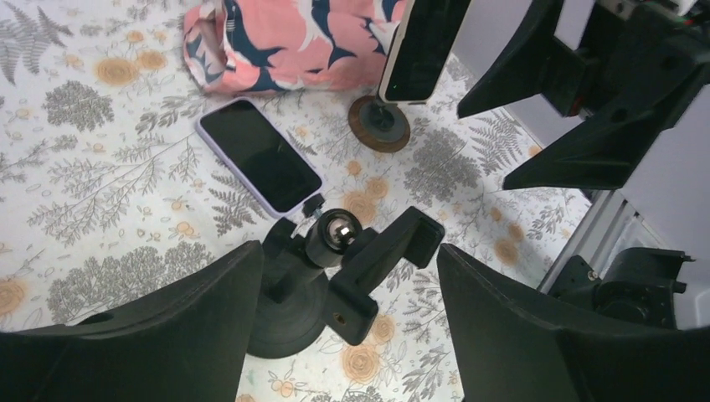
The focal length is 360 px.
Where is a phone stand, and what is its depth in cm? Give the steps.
Location: (378, 121)
Edges: (348, 112), (409, 137)
Apparent size = sqrt((409 - 348)**2 + (137 - 112)**2) = 66 px
Actual size ~ 9.4 cm
Distance = focal length * actual size / apparent size = 360 * 9.4 / 66 = 51.3 cm
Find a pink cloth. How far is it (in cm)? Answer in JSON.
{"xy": [264, 45], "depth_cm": 44.7}
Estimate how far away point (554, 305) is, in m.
0.09
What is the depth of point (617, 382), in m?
0.05
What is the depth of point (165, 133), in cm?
39.0
